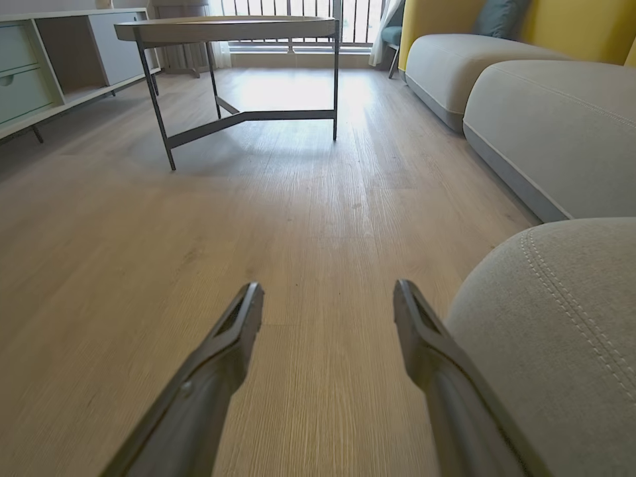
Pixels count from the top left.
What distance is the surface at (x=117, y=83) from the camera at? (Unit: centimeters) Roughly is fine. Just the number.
175

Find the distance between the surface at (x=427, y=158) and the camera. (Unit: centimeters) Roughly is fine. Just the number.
130

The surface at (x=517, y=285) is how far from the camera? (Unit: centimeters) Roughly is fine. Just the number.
27

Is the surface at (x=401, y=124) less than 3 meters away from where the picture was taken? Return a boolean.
true

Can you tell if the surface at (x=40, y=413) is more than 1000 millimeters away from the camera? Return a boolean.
false

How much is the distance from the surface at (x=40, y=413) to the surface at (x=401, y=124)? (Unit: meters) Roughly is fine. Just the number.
1.67

